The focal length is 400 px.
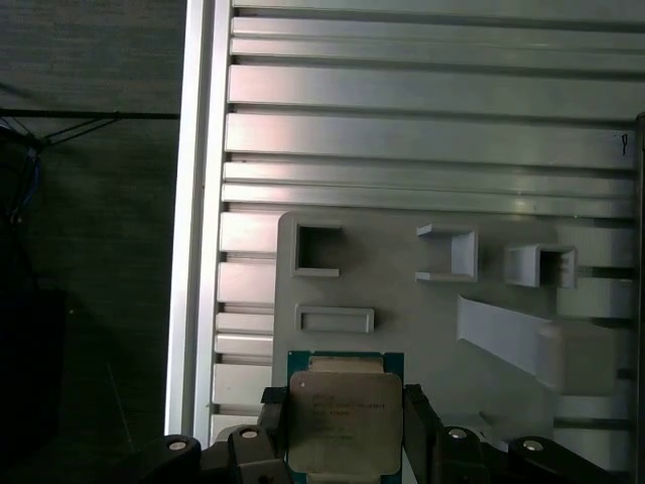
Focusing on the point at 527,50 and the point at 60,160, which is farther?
the point at 60,160

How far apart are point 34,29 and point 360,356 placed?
1.544 metres

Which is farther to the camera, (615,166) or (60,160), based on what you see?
(60,160)

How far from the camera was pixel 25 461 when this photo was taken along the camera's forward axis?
1.145 m

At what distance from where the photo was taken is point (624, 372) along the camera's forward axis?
1.027 ft

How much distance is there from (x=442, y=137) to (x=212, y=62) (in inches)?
7.82

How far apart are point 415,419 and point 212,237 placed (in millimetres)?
229

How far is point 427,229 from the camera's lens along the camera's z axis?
27.8cm

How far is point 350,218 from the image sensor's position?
12.28 inches

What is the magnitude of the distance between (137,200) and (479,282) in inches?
43.79

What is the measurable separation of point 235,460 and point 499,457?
0.072 m

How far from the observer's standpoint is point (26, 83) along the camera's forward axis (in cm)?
120.8

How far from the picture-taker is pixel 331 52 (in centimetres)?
32.3

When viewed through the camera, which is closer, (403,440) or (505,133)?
(403,440)

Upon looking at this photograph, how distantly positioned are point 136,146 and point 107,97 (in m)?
0.181

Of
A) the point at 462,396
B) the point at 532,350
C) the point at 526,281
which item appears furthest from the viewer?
the point at 462,396

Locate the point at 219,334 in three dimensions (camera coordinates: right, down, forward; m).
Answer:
(-0.080, 0.070, 0.316)

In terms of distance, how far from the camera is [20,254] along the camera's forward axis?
1.145m

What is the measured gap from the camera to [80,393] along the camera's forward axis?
1150 millimetres

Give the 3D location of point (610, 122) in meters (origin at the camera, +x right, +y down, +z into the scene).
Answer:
(0.235, -0.100, 0.321)

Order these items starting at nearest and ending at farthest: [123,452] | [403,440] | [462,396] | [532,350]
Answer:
1. [403,440]
2. [532,350]
3. [462,396]
4. [123,452]

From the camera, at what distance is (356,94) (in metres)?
0.321

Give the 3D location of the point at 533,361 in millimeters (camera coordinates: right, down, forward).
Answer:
(100, 54, 186)
